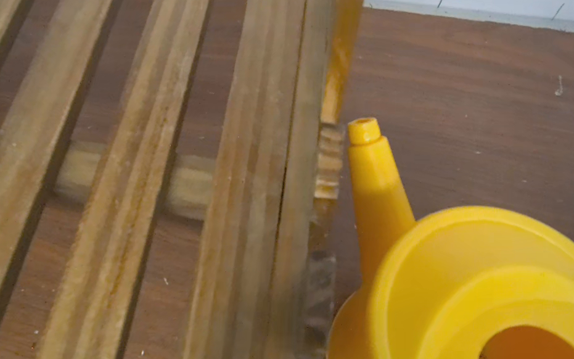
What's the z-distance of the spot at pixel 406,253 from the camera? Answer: 16.2 centimetres
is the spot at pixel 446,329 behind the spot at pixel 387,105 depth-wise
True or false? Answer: false
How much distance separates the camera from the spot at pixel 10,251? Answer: 10.9 centimetres
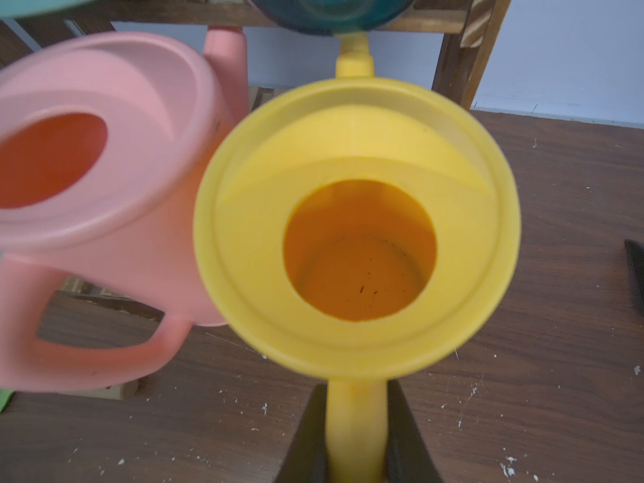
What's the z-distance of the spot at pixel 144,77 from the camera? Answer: 9.7 centimetres
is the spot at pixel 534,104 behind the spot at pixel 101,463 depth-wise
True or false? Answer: true
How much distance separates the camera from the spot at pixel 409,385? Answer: 28.6 centimetres
